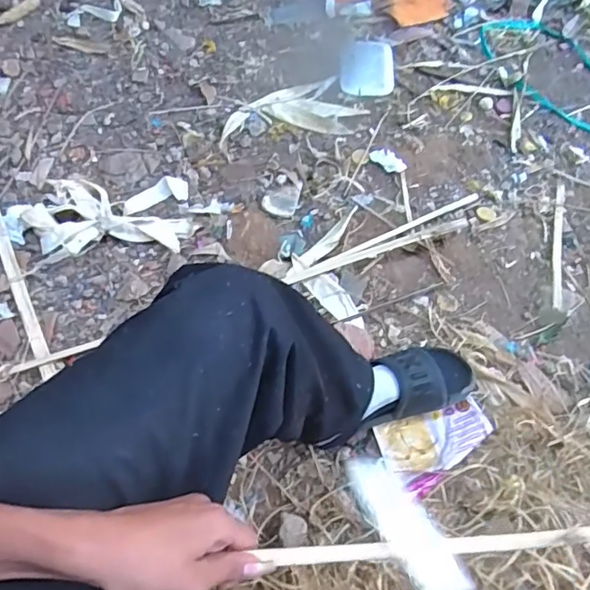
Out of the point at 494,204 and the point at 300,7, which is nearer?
the point at 494,204

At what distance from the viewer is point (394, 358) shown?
82.8cm

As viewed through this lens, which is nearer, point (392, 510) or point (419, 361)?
point (392, 510)

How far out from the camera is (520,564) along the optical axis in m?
0.730

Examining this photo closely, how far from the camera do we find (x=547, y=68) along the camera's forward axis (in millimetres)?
1250

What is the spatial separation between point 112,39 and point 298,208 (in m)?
0.692

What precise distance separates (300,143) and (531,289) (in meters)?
0.551

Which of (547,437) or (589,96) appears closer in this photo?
(547,437)

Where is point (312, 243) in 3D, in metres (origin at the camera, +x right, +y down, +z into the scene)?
(0.033, -0.098, 1.029)

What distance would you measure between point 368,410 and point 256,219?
45.1 cm

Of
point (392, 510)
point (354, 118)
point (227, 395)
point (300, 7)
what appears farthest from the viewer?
point (300, 7)

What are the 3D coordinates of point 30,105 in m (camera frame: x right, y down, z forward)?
(-0.592, -0.423, 1.206)

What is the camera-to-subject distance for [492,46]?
129.0 cm

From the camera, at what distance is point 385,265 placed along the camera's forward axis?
3.312ft

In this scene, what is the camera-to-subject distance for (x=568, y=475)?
2.611ft

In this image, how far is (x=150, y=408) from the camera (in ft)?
1.238

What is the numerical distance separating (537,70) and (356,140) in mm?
477

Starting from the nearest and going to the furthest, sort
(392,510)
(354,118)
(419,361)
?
(392,510) < (419,361) < (354,118)

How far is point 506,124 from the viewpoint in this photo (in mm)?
1177

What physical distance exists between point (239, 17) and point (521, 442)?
1170mm

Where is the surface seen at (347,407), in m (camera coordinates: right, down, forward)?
(0.068, 0.146, 0.699)

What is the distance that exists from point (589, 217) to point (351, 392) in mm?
678

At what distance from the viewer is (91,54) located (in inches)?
50.70
